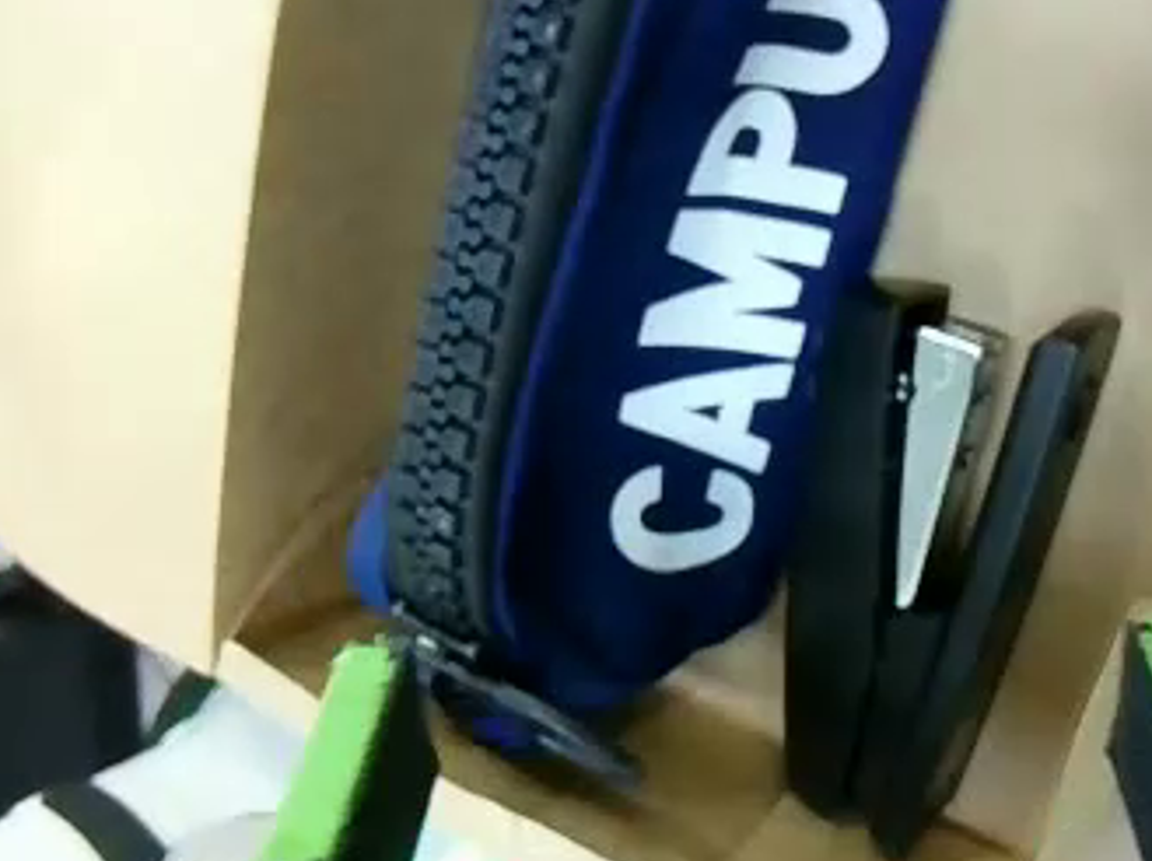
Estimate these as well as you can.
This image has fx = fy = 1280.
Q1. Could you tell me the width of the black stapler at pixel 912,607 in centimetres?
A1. 4.8 cm

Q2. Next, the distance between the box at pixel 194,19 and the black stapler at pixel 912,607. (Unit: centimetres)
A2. 18.9 cm

